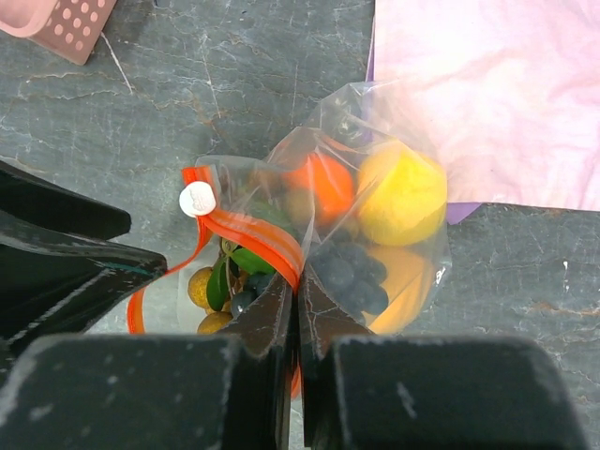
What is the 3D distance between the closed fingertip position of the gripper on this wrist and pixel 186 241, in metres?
0.24

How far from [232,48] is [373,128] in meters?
0.16

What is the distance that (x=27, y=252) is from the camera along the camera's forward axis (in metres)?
0.14

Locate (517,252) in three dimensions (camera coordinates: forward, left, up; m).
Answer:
(0.369, -0.222, -0.027)

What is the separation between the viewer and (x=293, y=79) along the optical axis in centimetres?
35.7

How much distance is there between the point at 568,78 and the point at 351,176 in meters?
0.24

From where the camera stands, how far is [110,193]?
35.9 cm

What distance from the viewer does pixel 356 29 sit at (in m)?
0.35

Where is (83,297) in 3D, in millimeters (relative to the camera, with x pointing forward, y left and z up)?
(167, 99, -33)

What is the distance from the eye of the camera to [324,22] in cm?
35.4

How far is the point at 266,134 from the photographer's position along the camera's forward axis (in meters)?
0.36

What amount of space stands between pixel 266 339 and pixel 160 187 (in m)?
0.32

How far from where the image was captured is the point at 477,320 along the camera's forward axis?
372 millimetres

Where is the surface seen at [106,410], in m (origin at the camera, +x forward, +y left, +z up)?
(0.030, 0.016, -0.015)

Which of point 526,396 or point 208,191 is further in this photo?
point 208,191

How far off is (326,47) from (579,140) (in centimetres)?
26.1

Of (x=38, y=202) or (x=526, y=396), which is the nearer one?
(x=526, y=396)

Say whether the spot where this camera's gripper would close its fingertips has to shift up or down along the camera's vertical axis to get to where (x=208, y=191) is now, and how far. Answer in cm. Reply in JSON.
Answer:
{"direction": "up", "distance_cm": 3.2}

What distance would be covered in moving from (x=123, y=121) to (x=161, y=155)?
50mm

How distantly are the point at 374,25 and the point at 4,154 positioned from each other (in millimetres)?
383

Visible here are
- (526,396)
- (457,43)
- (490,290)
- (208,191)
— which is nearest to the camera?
(526,396)

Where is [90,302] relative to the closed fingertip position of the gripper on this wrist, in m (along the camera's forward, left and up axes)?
(0.022, 0.097, -0.019)

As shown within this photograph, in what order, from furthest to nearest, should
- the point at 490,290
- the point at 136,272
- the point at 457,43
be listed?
the point at 490,290
the point at 457,43
the point at 136,272

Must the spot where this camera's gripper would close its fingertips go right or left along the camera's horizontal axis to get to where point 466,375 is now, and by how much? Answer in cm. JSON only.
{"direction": "right", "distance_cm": 1.6}

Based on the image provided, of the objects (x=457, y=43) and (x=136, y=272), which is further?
(x=457, y=43)

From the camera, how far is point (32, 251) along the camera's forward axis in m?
0.13

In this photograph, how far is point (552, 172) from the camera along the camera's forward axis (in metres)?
0.35
